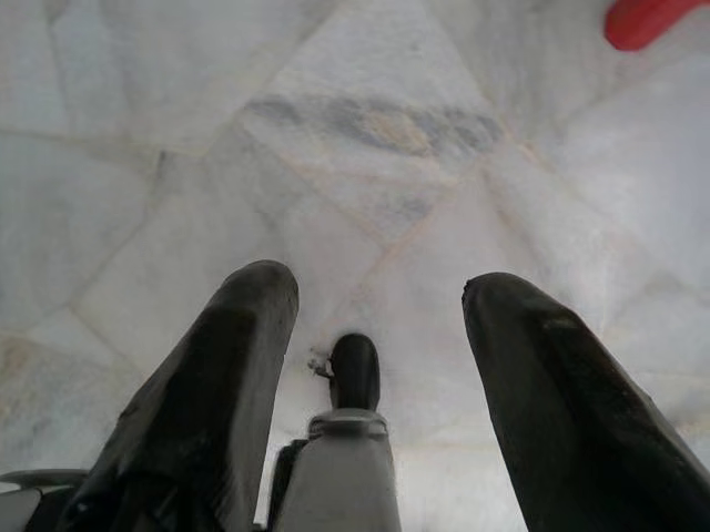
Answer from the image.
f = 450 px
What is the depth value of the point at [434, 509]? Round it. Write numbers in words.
twenty-six inches

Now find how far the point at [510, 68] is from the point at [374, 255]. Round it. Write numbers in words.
fourteen inches

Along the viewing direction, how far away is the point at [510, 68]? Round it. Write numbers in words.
twenty-seven inches

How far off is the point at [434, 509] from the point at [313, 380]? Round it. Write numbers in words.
ten inches

